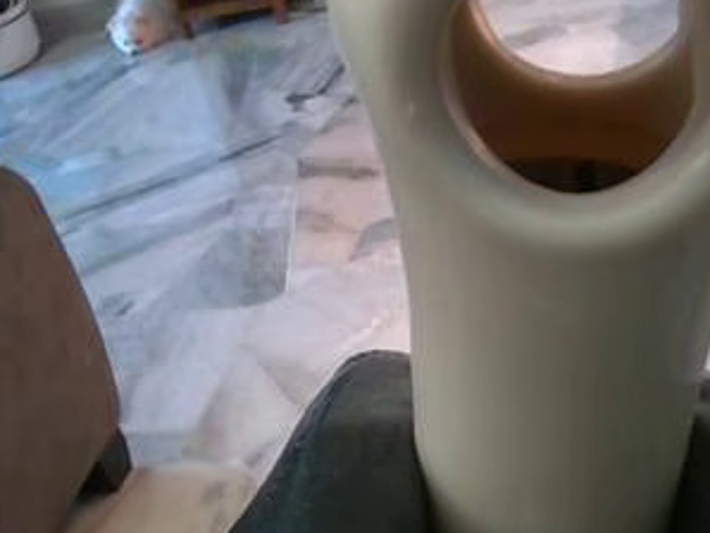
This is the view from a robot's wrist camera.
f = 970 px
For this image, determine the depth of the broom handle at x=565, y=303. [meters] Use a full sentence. The broom handle at x=565, y=303 appears at a camera distance of 0.06 meters.
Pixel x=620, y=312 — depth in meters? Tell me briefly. Pixel x=620, y=312 has a depth from the camera of 0.06 meters.
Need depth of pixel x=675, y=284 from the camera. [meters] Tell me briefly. From the lens, pixel x=675, y=284 is about 0.06 meters away.
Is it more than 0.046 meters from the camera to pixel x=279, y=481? yep
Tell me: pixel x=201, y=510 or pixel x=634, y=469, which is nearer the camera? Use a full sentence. Of pixel x=201, y=510 and pixel x=634, y=469, the lower depth value goes to pixel x=634, y=469.
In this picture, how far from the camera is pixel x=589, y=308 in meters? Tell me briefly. The range from the camera to pixel x=589, y=308 is 0.06 meters.
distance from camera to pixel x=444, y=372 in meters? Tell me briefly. The photo places pixel x=444, y=372 at a depth of 0.07 meters.
